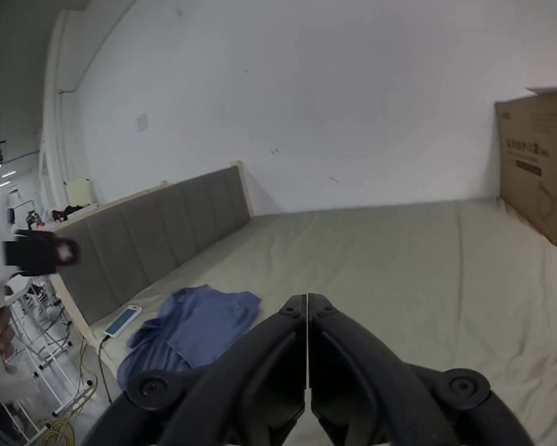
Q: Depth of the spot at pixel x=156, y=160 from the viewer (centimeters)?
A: 183.6
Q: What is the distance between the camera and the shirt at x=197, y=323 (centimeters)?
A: 54.8
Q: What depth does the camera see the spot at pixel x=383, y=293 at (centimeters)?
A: 49.1
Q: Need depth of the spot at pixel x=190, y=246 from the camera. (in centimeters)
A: 101.8
